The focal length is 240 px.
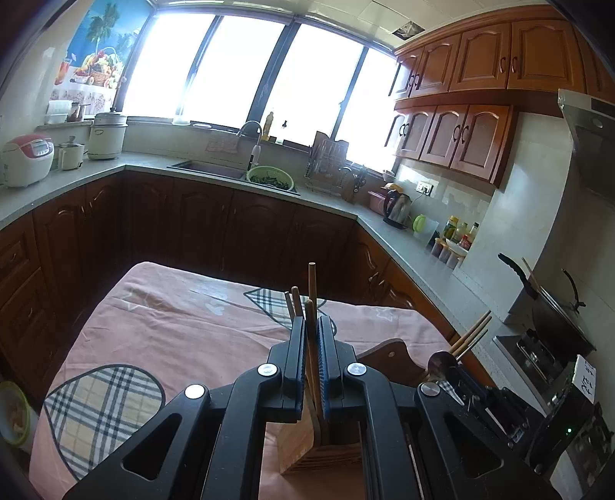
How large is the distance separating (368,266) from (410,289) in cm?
34.4

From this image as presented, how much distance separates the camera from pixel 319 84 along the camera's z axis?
5.117 feet

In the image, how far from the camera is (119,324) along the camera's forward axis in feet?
0.92

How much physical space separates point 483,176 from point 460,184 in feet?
1.67

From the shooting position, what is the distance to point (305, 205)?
4.217ft

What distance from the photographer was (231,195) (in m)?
1.19

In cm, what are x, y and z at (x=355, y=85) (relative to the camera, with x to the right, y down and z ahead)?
(38.3, -153.9, 159.1)

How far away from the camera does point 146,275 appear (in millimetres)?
408

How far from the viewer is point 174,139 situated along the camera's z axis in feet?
4.66

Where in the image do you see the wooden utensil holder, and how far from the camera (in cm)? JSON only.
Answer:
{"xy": [319, 450], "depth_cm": 14.8}

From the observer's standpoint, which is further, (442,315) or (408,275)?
(408,275)

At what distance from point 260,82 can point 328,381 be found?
6.840 feet

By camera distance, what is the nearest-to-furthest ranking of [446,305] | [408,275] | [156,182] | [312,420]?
[312,420] < [446,305] < [408,275] < [156,182]

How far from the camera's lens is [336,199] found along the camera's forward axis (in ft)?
5.27

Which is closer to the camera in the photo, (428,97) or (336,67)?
(428,97)

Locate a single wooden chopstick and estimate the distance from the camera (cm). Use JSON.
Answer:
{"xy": [309, 308], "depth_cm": 13.0}

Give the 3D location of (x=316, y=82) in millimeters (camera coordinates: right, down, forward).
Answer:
(46, -1503, 1549)

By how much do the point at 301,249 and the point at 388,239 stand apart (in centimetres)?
53.1

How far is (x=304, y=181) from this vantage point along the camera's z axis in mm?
1663
